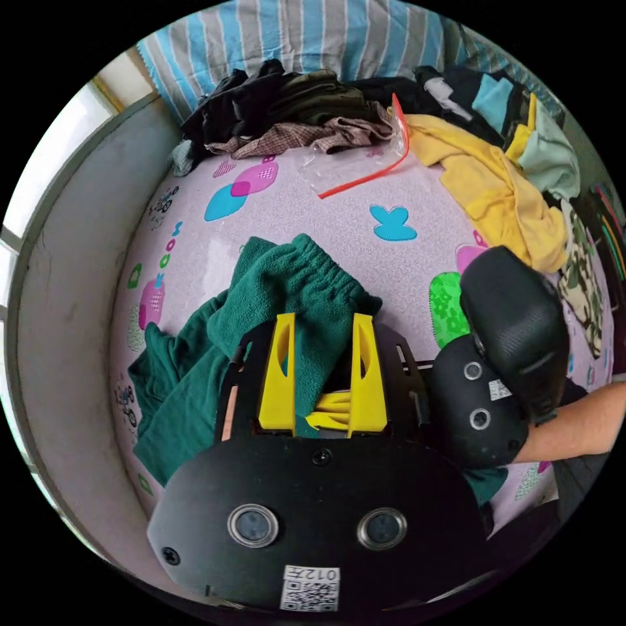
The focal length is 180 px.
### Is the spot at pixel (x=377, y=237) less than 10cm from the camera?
no

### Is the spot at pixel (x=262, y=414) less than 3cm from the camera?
no

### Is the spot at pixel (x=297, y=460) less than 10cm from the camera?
yes

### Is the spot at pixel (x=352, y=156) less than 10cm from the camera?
no

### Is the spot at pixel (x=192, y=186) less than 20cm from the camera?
no

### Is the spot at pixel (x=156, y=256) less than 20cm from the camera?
no

